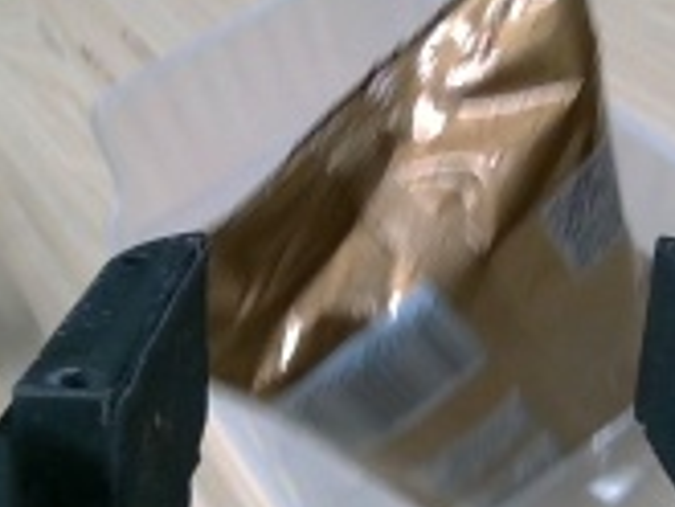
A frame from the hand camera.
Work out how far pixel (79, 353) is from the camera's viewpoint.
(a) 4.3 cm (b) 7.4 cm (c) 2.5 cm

b

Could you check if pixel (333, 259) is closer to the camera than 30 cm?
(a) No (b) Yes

b

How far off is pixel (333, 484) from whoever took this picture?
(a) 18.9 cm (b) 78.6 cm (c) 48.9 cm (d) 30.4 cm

d

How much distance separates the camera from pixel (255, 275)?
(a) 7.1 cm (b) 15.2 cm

b

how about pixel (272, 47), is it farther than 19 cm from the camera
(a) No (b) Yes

b

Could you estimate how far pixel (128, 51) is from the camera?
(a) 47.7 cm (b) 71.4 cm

a

